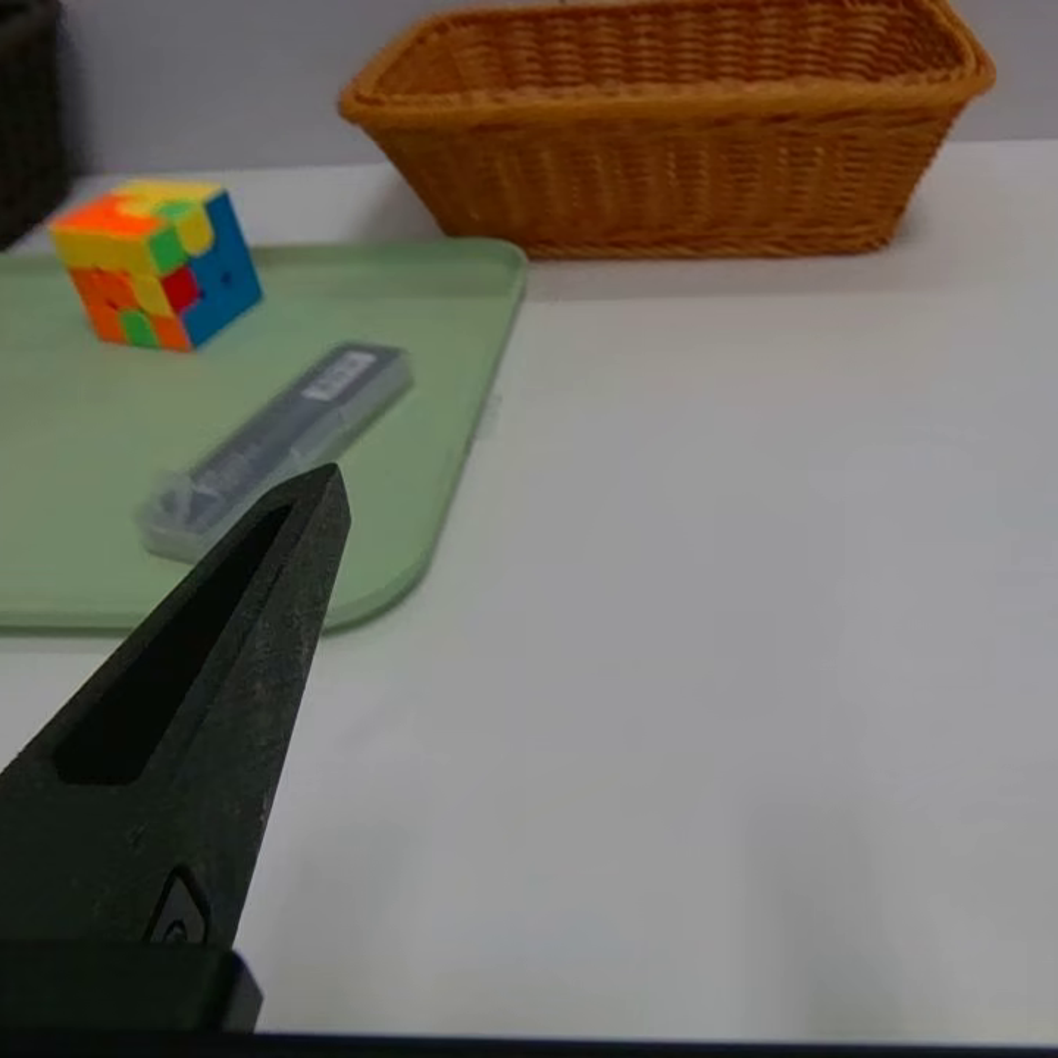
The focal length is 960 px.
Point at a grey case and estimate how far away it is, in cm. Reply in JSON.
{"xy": [281, 443], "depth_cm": 33.8}
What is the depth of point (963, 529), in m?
0.306
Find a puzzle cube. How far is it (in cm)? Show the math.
Pixel: (157, 265)
Endpoints: (128, 186), (192, 349)
Apparent span = sqrt((192 - 128)^2 + (349 - 186)^2) = 175 px
Actual span ≈ 7.8 cm
Distance = focal length * actual span / apparent span = 960 * 7.8 / 175 = 42.8 cm
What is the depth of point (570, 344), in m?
0.414
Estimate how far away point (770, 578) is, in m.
0.295
